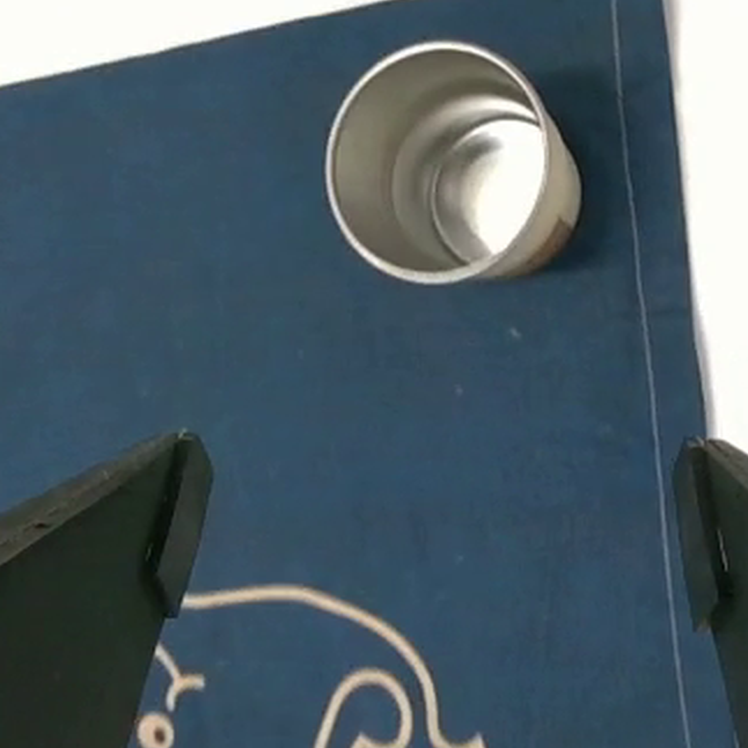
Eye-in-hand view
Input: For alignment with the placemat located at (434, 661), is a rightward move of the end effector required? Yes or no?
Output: no
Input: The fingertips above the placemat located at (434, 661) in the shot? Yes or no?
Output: yes
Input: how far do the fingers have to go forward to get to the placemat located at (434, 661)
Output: 6.1 cm
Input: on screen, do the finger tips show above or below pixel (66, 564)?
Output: above
